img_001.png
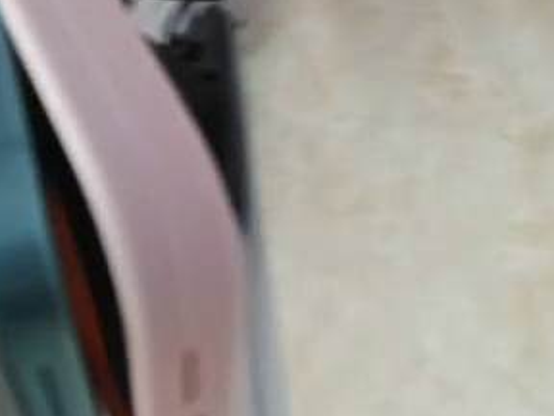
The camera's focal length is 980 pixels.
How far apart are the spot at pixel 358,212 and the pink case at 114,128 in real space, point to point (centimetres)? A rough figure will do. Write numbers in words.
Thirty-two centimetres
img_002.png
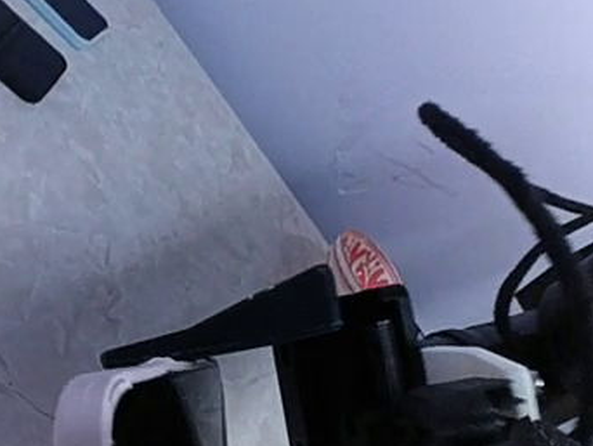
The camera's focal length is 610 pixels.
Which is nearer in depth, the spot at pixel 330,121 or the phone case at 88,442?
The phone case at 88,442
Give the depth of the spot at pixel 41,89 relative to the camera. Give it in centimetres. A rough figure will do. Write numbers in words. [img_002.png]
Forty-four centimetres
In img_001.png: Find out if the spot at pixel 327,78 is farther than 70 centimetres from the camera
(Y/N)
N
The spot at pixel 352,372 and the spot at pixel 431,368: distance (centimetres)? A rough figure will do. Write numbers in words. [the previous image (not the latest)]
Four centimetres
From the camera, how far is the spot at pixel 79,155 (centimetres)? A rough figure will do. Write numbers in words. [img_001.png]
Eight centimetres
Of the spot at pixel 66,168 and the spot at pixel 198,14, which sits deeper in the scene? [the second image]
The spot at pixel 198,14
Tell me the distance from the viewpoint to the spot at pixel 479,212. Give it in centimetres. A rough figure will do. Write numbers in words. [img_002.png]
Seventy-five centimetres
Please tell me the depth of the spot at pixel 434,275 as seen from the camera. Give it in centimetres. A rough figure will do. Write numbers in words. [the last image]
Seventy-nine centimetres
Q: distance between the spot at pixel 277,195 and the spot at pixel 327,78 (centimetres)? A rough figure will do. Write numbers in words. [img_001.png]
Six centimetres
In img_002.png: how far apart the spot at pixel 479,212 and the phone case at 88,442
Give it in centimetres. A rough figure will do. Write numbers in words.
Seventy centimetres
